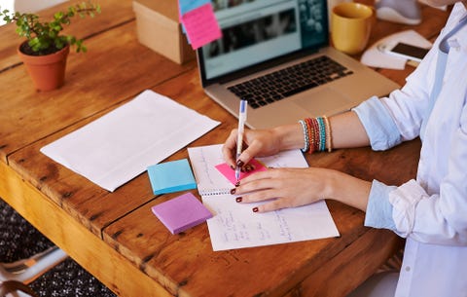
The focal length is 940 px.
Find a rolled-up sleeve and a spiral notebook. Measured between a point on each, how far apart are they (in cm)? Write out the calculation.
Rolled-up sleeve: at (377, 124), depth: about 171.2 cm
Spiral notebook: at (242, 216), depth: about 154.0 cm
Gap across the image: about 29.4 cm
Depth gap = 171.2 - 154.0 = 17.2 cm
Total distance = sqrt(gap across the image^2 + depth gap^2) = sqrt(29.4^2 + 17.2^2) = 34.1 cm
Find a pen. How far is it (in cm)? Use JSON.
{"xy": [240, 135], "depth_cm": 165.5}
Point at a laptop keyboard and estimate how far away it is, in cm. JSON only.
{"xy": [289, 81], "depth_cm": 188.9}
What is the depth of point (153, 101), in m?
1.824
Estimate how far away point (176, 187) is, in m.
1.588
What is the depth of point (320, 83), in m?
1.889
